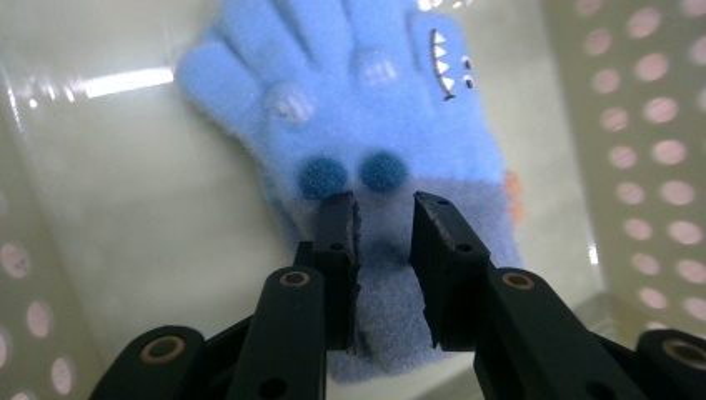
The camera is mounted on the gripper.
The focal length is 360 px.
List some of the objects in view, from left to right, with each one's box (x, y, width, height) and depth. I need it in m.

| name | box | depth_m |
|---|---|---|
| beige plastic basket | [0, 0, 706, 400] | 0.113 |
| blue knitted glove | [178, 0, 342, 382] | 0.113 |

